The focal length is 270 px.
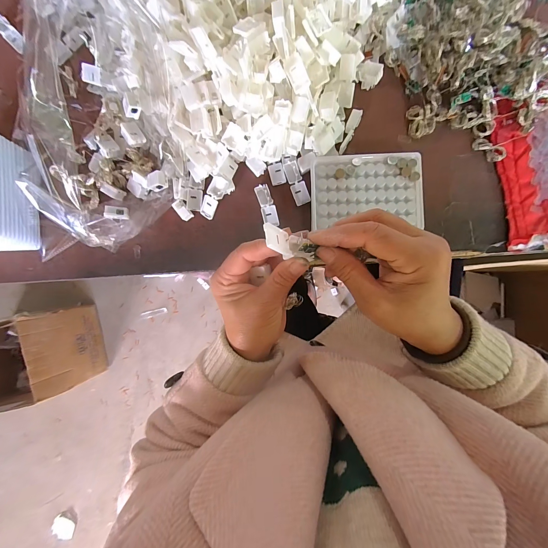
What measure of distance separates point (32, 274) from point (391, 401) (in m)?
0.46

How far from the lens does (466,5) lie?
0.31 m

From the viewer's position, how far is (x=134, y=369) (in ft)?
3.58

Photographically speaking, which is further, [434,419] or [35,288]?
[35,288]

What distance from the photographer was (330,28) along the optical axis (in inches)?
11.65

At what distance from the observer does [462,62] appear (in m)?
0.33

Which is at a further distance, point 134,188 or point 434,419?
point 134,188

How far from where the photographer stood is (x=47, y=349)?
0.83 meters

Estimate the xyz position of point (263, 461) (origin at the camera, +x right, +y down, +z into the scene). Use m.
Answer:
(-0.008, 0.142, 0.205)

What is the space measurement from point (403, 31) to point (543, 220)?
28.9 centimetres

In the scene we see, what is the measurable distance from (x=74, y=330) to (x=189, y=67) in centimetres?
98.1

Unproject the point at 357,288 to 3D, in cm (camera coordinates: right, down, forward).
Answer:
(6.2, 1.1, 20.4)

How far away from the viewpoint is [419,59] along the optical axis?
344mm

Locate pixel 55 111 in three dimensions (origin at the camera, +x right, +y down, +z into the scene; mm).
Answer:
(-276, -205, 342)

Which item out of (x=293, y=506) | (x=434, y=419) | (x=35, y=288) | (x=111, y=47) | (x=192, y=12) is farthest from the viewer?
(x=35, y=288)

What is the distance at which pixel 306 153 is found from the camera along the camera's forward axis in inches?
13.94

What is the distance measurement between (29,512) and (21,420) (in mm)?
376

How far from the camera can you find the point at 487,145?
347 millimetres

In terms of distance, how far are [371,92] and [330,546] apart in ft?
1.52

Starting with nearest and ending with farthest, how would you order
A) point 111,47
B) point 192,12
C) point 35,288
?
point 192,12
point 111,47
point 35,288

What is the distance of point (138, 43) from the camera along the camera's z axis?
0.30m

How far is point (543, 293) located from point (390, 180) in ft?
2.93

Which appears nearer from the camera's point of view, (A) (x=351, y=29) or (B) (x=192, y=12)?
(B) (x=192, y=12)
